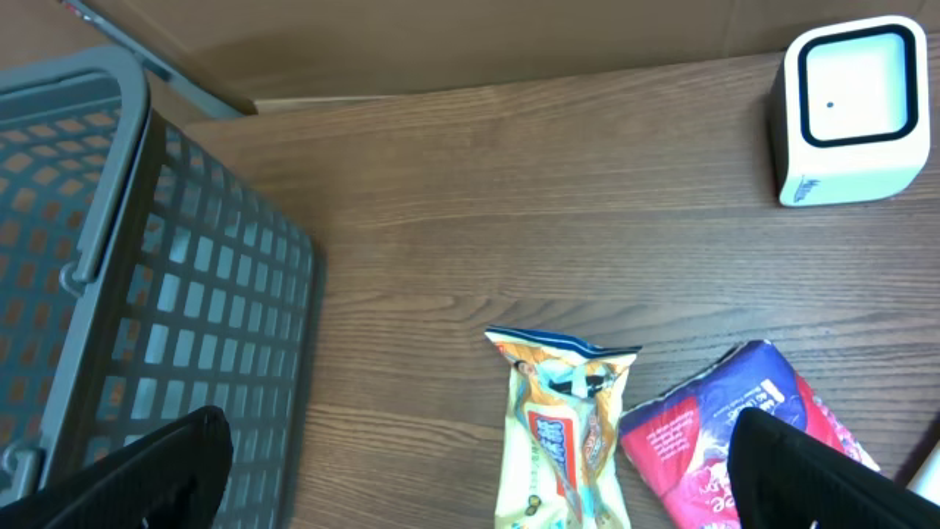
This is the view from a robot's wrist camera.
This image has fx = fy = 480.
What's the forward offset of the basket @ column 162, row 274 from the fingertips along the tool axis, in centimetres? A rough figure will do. approx. 22 centimetres
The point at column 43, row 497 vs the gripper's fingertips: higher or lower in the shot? lower
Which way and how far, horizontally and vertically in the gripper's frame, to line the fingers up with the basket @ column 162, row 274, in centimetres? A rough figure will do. 21 centimetres left; 8 centimetres down
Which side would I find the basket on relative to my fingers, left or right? left
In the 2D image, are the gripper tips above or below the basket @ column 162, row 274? below
